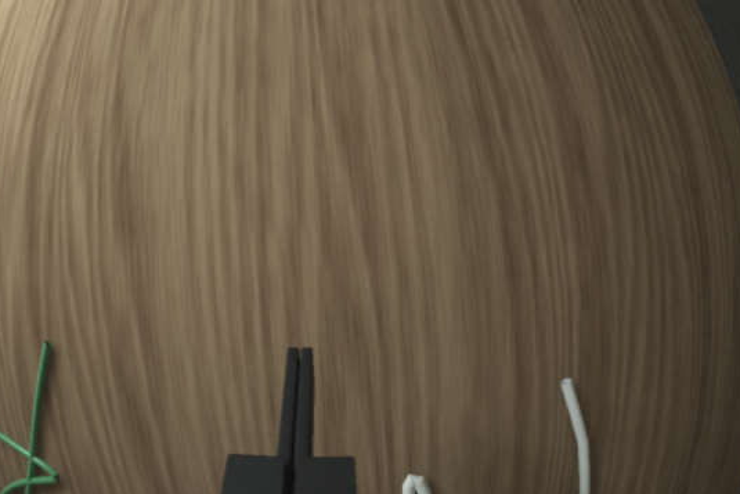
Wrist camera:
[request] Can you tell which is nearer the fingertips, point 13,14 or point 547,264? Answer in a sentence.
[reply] Point 547,264 is the nearer one.
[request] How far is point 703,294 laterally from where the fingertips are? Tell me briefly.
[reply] Just about 26.5 cm to the right.
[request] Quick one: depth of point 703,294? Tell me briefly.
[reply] Looks like 17.6 cm.
